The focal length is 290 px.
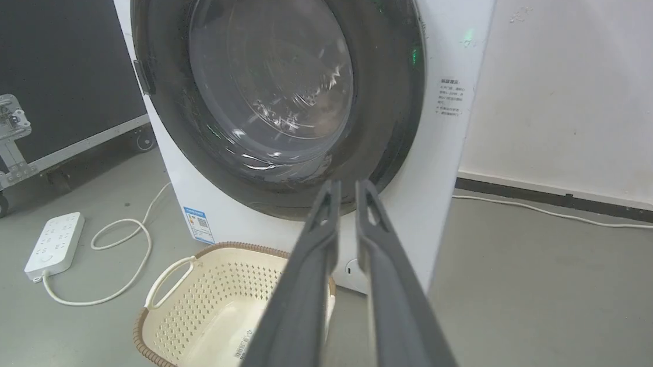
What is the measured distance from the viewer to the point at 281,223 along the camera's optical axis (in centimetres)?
61.3

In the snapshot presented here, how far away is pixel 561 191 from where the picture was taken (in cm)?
85.6

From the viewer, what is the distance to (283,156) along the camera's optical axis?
21.21 inches

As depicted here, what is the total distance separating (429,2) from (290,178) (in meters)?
0.322

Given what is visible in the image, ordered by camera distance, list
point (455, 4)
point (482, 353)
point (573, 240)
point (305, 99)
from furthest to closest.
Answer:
point (573, 240), point (482, 353), point (305, 99), point (455, 4)

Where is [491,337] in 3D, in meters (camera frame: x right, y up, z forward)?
(0.337, -0.317, 0.569)

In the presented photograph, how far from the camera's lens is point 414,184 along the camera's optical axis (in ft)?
1.435

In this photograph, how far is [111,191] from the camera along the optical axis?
1.082 metres

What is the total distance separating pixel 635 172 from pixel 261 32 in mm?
1075

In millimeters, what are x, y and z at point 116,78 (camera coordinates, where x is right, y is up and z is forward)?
(-824, 413, 1114)

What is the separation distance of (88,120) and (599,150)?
5.567 feet

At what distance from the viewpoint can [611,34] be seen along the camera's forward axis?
620 millimetres

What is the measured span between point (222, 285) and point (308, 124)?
40.3cm

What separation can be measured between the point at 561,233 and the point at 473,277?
13.69 inches

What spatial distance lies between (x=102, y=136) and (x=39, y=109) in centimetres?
22.1

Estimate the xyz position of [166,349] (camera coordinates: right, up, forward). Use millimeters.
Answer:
(-281, -292, 512)

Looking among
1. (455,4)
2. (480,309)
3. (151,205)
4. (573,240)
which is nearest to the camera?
(455,4)

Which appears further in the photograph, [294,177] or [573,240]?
[573,240]

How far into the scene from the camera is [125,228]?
897 mm

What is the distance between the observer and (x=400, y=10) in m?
0.284

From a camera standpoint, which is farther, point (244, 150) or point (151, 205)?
point (151, 205)

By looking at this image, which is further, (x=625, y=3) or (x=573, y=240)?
(x=573, y=240)

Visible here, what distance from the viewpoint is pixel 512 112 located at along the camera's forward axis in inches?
31.74
